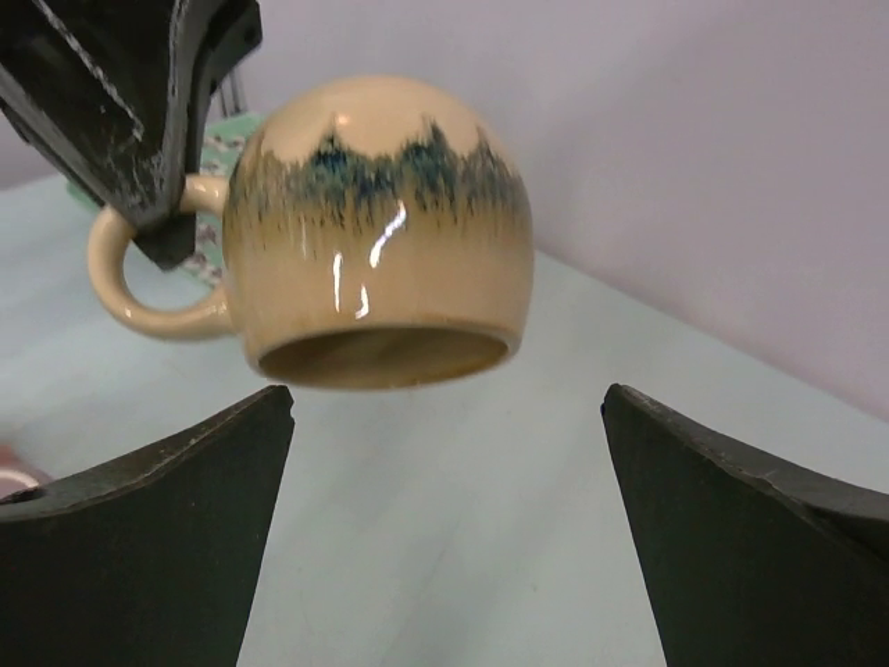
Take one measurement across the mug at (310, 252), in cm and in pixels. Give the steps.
Physical span ≈ 9.5 cm
Opposite edges: (310, 92), (310, 385)
Span in pixels = 385 - 92 = 293 px
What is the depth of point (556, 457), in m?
0.449
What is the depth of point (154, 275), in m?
0.550
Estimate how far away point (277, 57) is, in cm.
76.8
